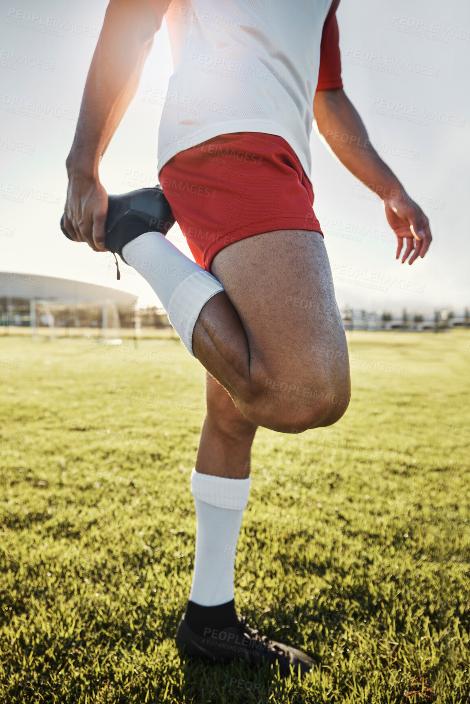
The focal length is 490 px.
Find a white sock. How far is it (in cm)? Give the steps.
Location: (216, 536)
Opposite edges: (211, 604), (222, 476)
Size in pixels = √((222 - 211)² + (604 - 476)²) = 128 px
Physical size ≈ 24.2 cm
Distance from the camera = focal length · physical size / size in pixels = 490 · 24.2 / 128 = 92.6 cm
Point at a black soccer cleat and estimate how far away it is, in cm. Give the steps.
Location: (242, 648)
Opposite edges: (177, 633), (316, 663)
Size in pixels = √((316 - 177)² + (663 - 633)²) = 142 px
Physical size ≈ 26.3 cm
Distance from the camera = focal length · physical size / size in pixels = 490 · 26.3 / 142 = 90.8 cm
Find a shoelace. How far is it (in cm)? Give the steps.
Location: (263, 639)
Opposite edges: (242, 622), (287, 658)
Size in pixels = √((287 - 242)² + (658 - 622)²) = 58 px
Physical size ≈ 11.1 cm
Distance from the camera = focal length · physical size / size in pixels = 490 · 11.1 / 58 = 93.8 cm
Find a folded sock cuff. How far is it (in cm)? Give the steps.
Location: (191, 303)
Opposite edges: (178, 334), (204, 270)
Size in pixels = √((204 - 178)² + (334 - 270)²) = 69 px
Physical size ≈ 10.6 cm
Distance from the camera = focal length · physical size / size in pixels = 490 · 10.6 / 69 = 75.3 cm
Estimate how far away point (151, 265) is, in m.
0.841
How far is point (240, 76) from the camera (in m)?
0.774
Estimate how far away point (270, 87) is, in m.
0.782
